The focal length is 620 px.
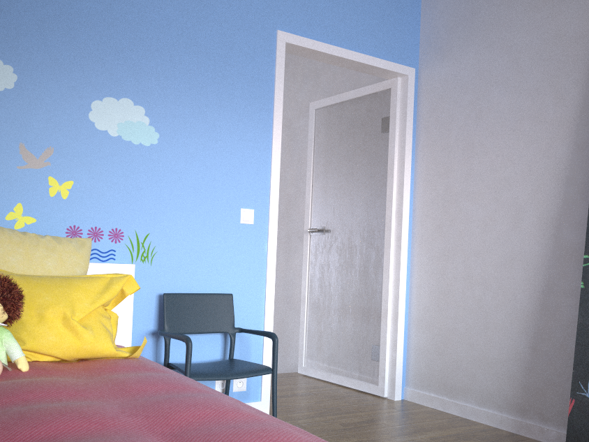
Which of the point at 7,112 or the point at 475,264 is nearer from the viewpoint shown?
the point at 7,112

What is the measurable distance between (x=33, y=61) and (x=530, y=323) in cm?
272

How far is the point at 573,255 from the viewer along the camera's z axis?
3016 millimetres

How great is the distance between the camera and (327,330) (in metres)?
4.43

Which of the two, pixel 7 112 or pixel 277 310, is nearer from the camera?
pixel 7 112

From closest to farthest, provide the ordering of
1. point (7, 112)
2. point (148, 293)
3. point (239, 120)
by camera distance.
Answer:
point (7, 112)
point (148, 293)
point (239, 120)

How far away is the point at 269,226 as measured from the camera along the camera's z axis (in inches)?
134

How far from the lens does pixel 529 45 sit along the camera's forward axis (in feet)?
11.0

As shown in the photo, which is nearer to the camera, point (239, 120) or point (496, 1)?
point (239, 120)

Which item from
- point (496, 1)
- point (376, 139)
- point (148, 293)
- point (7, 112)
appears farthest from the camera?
point (376, 139)

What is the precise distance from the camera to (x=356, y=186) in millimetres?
4296

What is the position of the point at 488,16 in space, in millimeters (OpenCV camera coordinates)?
(1111, -1166, 3601)

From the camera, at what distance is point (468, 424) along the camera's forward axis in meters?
3.34

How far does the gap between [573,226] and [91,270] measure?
2.31 meters

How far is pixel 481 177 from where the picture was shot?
3546mm

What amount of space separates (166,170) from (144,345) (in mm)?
1052

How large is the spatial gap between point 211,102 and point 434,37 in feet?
5.19

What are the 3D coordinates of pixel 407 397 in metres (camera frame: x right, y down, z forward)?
(0.72, 1.13, 3.88)

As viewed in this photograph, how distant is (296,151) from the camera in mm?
5238

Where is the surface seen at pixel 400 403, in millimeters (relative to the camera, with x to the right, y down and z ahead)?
(665, 1136, 3794)

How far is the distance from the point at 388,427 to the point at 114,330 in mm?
1604

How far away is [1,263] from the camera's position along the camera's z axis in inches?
92.4

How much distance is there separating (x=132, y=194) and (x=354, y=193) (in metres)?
1.77
